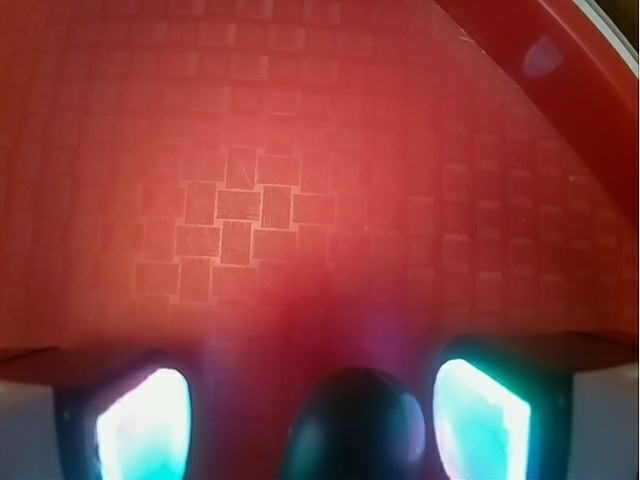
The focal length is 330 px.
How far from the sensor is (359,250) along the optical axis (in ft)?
0.31

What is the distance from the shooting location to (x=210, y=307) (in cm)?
9.1

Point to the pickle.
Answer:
(355, 427)

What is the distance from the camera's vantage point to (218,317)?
0.09 meters

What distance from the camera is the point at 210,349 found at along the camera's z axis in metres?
0.09
